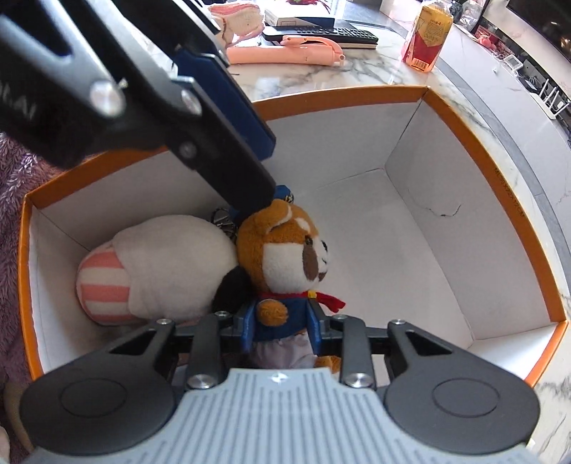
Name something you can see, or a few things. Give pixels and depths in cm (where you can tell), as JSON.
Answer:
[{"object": "bottle", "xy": [428, 36], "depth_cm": 32.1}, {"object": "orange-rimmed white box", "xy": [528, 228]}]

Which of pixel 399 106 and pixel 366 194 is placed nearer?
pixel 399 106

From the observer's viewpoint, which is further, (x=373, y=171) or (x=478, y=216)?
(x=373, y=171)

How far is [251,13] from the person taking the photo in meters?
0.293

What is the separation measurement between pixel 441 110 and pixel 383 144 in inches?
2.72

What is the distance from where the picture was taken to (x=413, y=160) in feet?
0.719

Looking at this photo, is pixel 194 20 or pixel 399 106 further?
pixel 399 106

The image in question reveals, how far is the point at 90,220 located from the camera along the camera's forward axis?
5.67 inches

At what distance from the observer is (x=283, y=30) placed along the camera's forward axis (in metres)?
0.348

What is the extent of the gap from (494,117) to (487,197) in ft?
5.421

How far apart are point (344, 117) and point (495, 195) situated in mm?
127

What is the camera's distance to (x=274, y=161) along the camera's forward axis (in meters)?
0.190

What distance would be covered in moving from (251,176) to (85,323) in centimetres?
14.4

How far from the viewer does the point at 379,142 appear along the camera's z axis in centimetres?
21.8

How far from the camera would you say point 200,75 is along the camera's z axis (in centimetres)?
8.4

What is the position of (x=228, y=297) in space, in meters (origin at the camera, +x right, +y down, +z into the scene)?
(-0.029, 0.031, 0.144)

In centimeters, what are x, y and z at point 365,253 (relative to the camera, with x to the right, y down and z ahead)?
(7.5, 1.1, 23.1)

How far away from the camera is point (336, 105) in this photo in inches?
6.18
